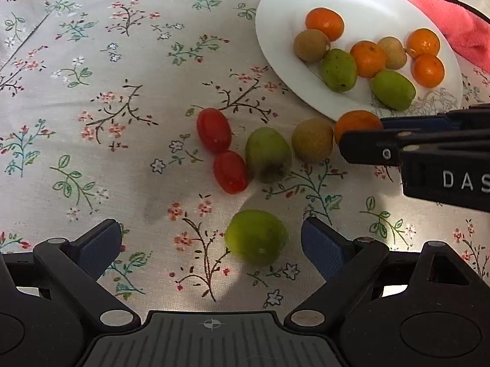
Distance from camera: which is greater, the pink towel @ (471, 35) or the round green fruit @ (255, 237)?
pink towel
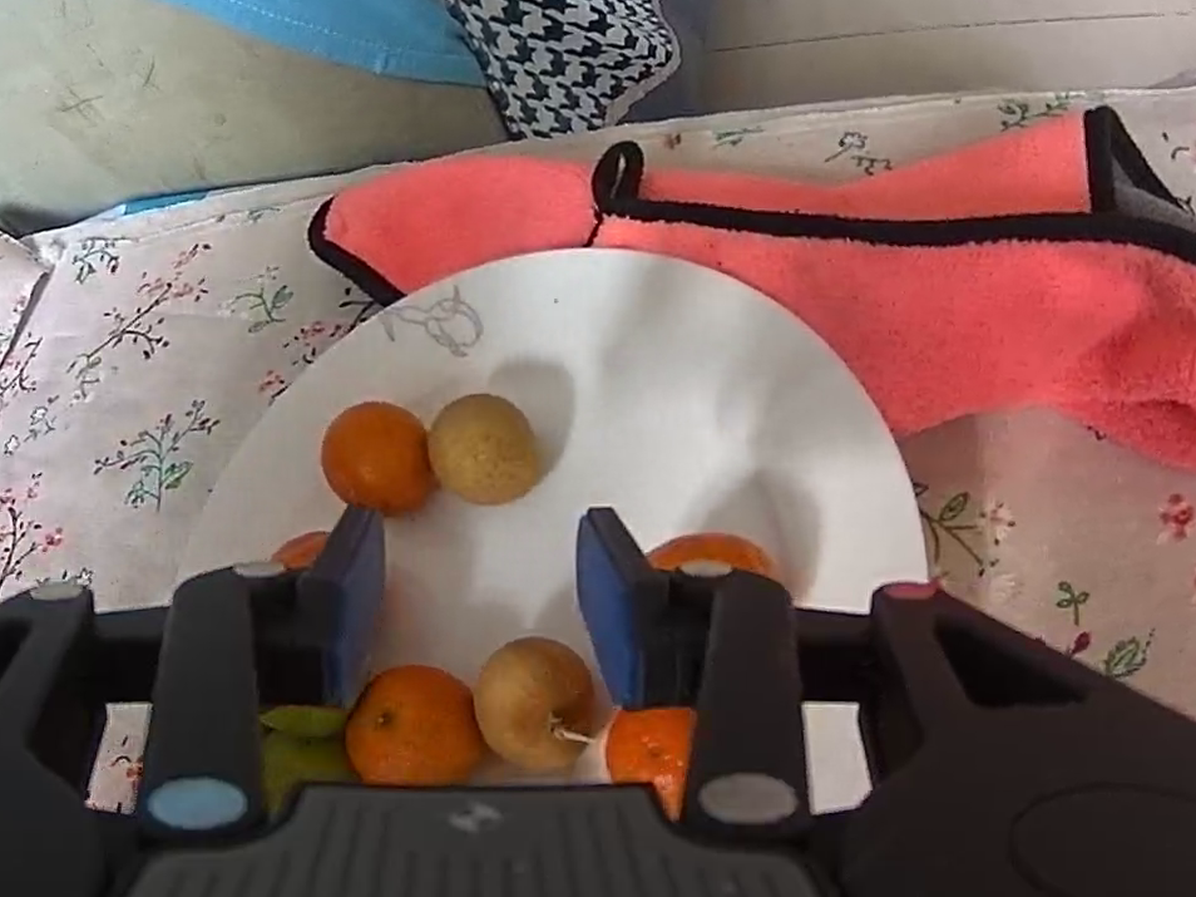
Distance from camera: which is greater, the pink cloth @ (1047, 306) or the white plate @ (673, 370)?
white plate
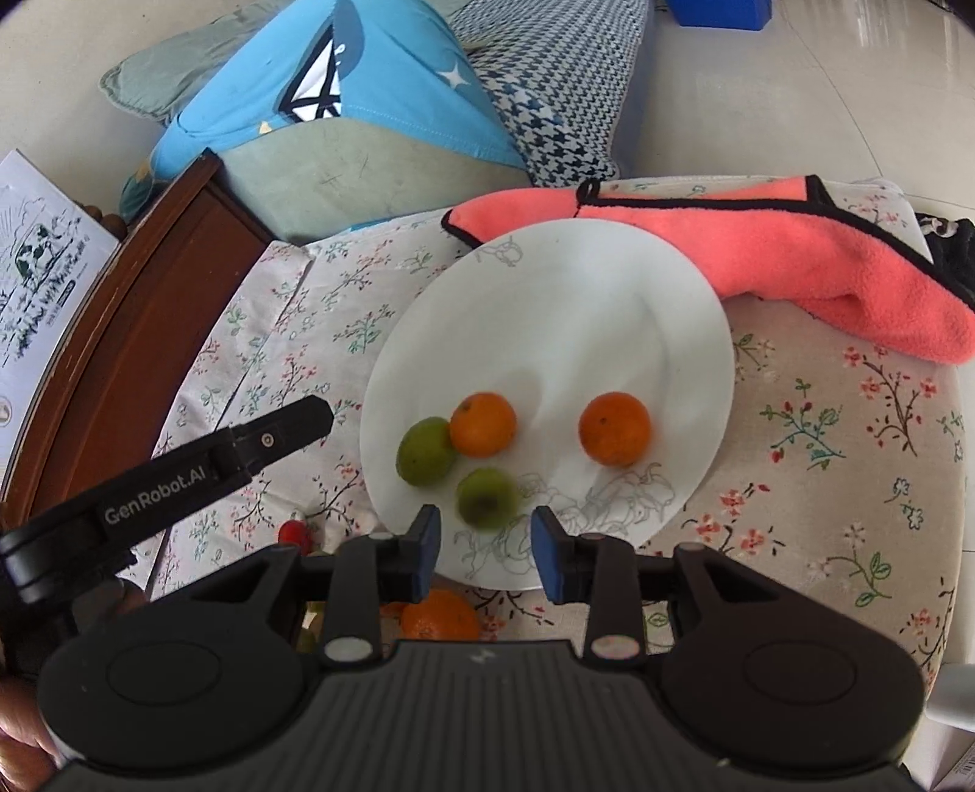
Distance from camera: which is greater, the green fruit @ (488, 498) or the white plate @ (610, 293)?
white plate
